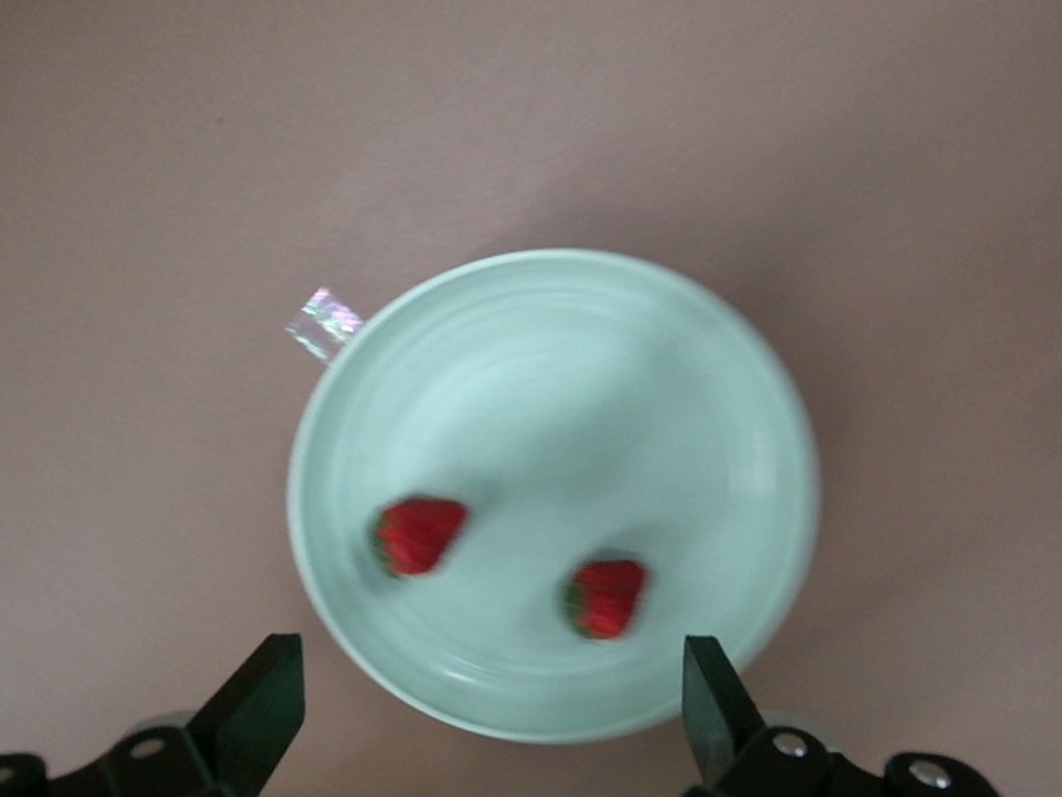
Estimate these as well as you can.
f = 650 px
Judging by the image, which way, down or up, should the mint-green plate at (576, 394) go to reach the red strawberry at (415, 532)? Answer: Down
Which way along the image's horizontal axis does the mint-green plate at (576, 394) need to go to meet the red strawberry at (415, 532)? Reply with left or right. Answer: Left
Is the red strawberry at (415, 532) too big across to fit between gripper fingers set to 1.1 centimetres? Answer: Yes
